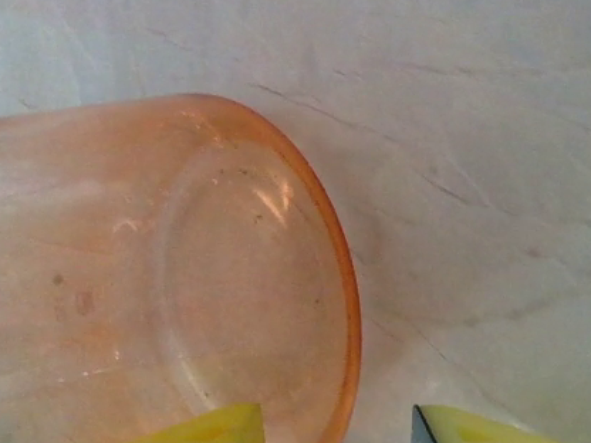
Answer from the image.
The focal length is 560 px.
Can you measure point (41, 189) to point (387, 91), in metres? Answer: Just about 0.163m.
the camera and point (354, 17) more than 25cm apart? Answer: nope
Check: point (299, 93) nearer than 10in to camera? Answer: yep
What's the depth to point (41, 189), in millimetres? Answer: Somewhere near 226mm.
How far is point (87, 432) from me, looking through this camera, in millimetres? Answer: I'd say 221mm.
